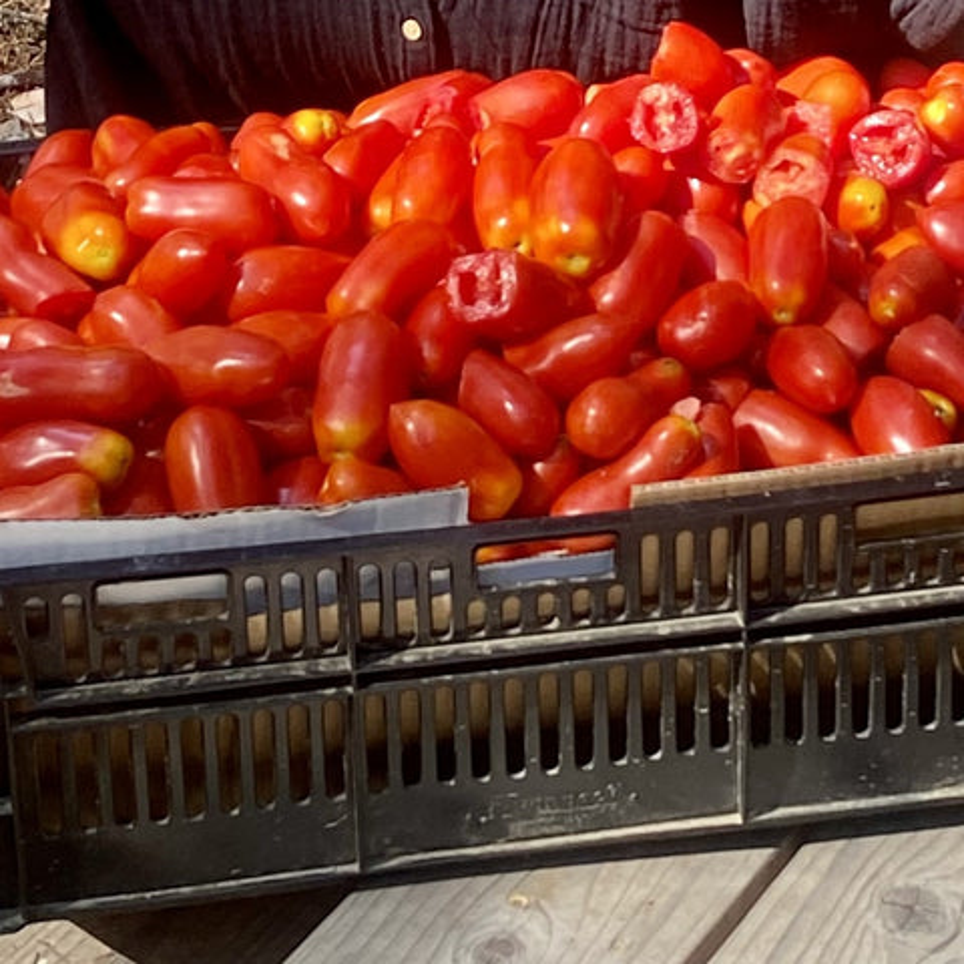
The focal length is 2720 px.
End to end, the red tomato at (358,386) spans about eight centimetres.
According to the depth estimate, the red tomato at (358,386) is one hundred thirty-two centimetres from the camera.
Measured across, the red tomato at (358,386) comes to four centimetres.
